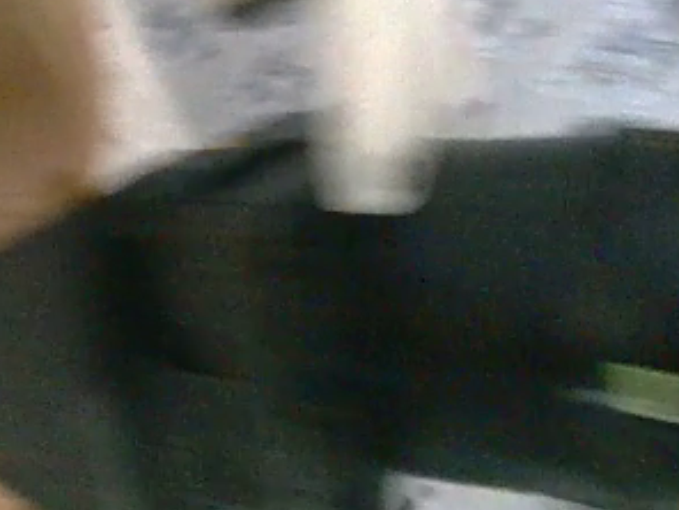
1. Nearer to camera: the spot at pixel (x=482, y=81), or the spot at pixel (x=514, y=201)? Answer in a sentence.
The spot at pixel (x=514, y=201) is nearer the lens.
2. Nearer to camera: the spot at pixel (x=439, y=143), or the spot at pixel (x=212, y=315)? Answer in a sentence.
The spot at pixel (x=212, y=315) is nearer the lens.
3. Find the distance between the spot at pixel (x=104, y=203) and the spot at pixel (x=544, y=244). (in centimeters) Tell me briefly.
Straight line: 6.4 cm.
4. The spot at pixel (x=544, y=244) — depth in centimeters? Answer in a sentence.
It's about 12.9 cm away.
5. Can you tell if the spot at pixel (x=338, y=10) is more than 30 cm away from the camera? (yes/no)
No
